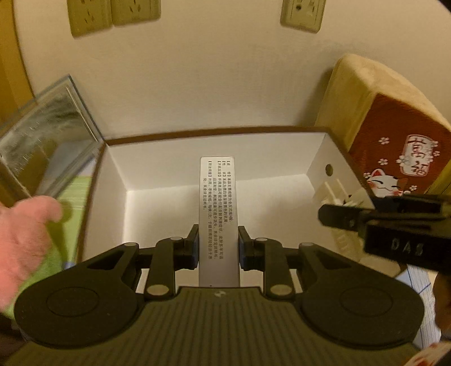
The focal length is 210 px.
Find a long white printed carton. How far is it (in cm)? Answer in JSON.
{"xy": [218, 203], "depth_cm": 13.9}
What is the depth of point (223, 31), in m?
0.30
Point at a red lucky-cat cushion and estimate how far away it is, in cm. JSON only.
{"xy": [395, 146], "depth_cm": 23.2}
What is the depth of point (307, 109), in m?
0.45
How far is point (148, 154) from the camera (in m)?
0.28
